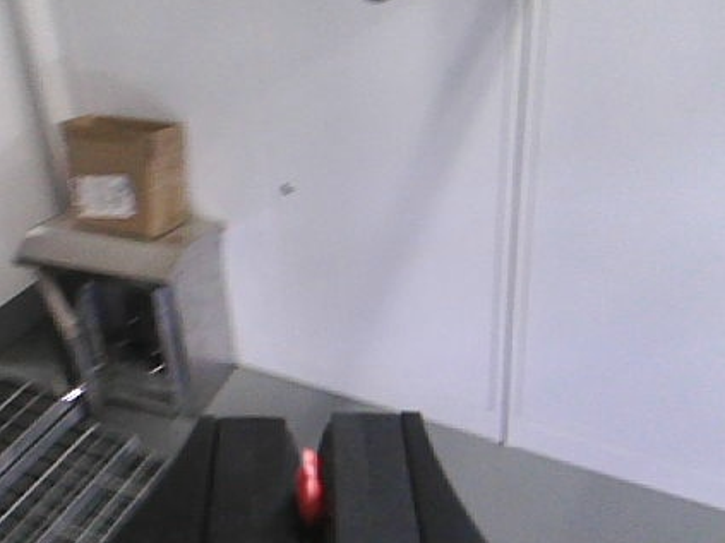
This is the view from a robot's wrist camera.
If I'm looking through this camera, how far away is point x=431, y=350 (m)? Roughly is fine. That's 1.50 m.
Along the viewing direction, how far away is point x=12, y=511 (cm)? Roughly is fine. It's about 124 cm away.
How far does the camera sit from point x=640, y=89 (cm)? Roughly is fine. The camera is 111 cm from point x=640, y=89.
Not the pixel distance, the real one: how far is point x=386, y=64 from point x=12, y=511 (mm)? My estimate is 863 mm.
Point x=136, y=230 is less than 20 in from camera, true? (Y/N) N.
